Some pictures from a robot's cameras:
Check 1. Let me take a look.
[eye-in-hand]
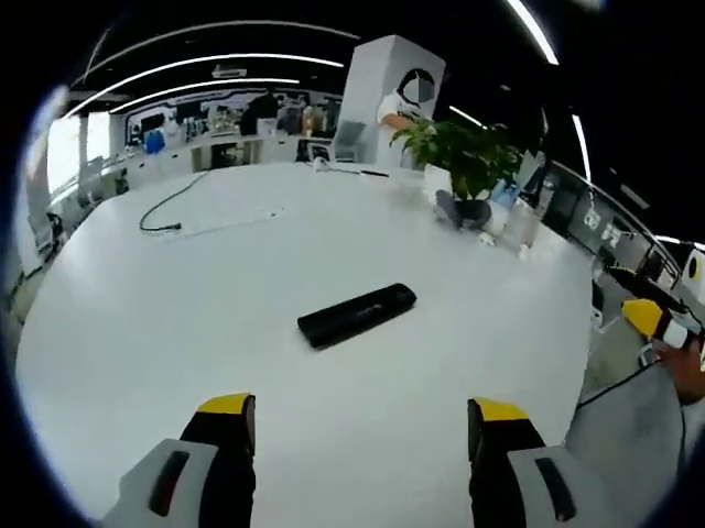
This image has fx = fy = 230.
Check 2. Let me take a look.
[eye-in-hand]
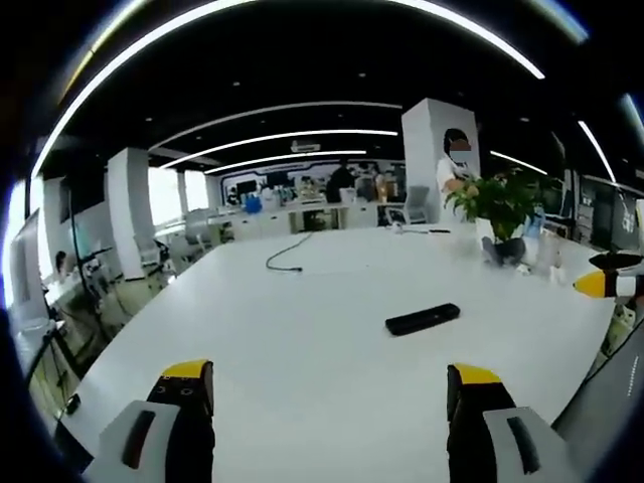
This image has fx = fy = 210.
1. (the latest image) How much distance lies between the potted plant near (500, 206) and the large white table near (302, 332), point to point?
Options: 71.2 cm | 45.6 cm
71.2 cm
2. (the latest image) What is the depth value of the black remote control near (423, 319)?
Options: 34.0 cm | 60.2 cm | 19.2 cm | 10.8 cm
34.0 cm
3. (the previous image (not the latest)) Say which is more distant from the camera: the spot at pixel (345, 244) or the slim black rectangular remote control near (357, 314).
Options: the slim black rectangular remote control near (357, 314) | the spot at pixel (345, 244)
the spot at pixel (345, 244)
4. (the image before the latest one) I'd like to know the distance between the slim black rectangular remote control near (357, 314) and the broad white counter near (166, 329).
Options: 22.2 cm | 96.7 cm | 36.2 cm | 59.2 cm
22.2 cm
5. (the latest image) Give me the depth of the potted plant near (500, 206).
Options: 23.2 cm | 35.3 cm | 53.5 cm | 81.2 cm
53.5 cm
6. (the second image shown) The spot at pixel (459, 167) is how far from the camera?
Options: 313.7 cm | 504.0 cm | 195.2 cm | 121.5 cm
121.5 cm
